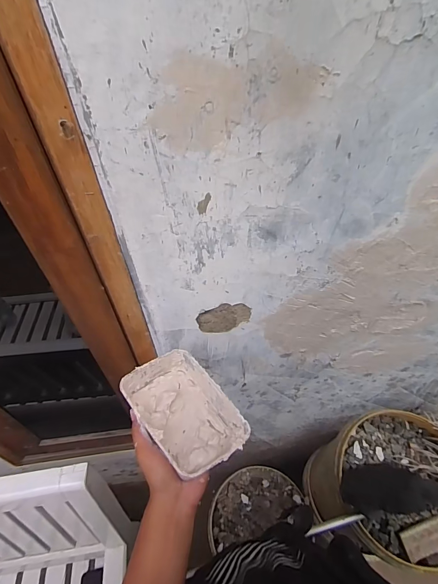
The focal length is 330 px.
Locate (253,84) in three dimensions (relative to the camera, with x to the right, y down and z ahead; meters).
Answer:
(0.032, -0.195, 0.311)

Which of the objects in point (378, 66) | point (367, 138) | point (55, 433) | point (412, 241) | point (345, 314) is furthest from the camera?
point (55, 433)

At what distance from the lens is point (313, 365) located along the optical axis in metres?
0.749

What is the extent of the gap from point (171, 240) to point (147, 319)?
0.553ft

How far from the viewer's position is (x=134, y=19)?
10.40 inches

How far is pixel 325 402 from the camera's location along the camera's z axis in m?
0.915

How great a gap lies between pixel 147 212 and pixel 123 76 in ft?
0.462

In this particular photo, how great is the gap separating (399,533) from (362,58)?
86.3cm

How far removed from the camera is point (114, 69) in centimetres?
28.7

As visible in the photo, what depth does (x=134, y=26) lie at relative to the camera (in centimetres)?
26.7

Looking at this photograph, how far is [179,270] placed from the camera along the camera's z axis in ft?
1.552

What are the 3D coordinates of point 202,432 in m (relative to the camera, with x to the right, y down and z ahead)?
(-0.024, 0.197, 0.465)

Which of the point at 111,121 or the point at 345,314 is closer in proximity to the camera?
the point at 111,121

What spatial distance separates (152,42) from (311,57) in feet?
0.467

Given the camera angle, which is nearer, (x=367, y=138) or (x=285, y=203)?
(x=367, y=138)

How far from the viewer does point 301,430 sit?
1041 millimetres

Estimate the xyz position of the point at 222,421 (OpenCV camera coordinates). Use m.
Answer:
(0.006, 0.187, 0.481)

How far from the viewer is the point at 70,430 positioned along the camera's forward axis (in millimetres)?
1244

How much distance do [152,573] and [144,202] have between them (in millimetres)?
426

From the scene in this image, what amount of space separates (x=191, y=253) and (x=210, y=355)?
272 millimetres

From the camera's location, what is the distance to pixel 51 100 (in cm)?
29.6

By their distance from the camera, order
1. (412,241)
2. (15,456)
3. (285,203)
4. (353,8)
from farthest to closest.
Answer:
(15,456) → (412,241) → (285,203) → (353,8)

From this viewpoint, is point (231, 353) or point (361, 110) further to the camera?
point (231, 353)
